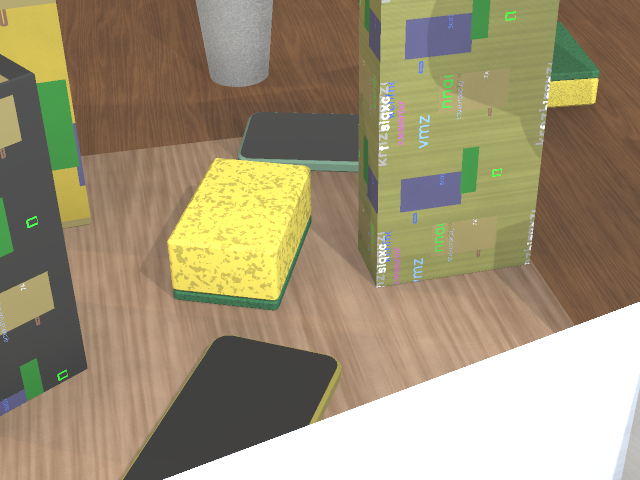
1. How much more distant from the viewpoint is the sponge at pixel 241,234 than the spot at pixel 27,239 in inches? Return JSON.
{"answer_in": 3.5}
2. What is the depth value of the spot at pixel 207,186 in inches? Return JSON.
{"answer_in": 24.6}
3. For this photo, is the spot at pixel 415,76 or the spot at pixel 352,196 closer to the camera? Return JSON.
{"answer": "spot at pixel 415,76"}
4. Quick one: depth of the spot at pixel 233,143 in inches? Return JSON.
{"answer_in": 29.6}
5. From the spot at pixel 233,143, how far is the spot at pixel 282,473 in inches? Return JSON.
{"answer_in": 17.2}
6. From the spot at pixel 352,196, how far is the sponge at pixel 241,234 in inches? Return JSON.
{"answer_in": 5.0}
